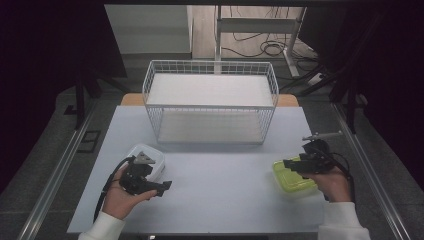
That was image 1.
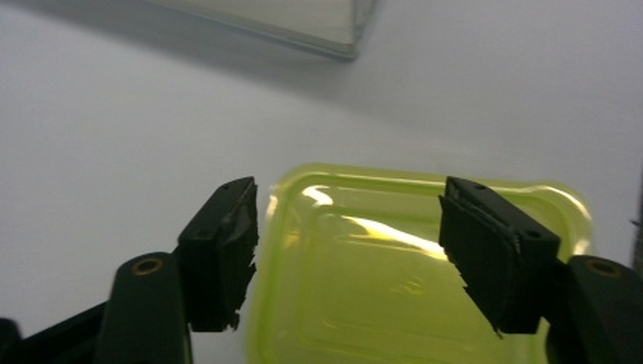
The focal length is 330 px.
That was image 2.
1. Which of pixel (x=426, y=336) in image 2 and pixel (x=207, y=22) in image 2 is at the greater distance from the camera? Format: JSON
{"estimate": "pixel (x=207, y=22) in image 2"}
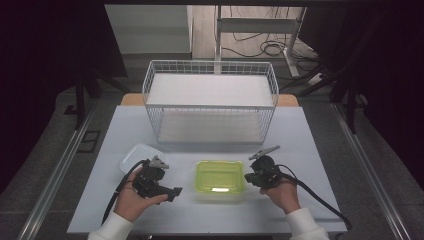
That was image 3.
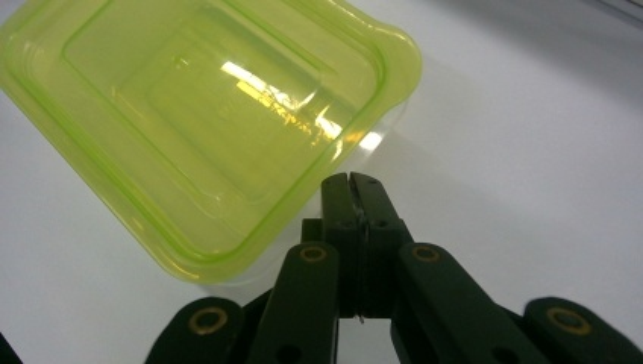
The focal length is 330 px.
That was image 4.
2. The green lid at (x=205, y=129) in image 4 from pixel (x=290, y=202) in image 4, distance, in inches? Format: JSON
{"estimate_in": 2.4}
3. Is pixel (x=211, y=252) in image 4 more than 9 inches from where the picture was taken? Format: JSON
{"estimate": false}
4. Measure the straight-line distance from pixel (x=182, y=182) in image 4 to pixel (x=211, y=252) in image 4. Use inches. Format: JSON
{"estimate_in": 1.5}
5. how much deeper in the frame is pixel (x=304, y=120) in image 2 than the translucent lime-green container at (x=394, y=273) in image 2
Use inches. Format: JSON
{"estimate_in": 1.6}
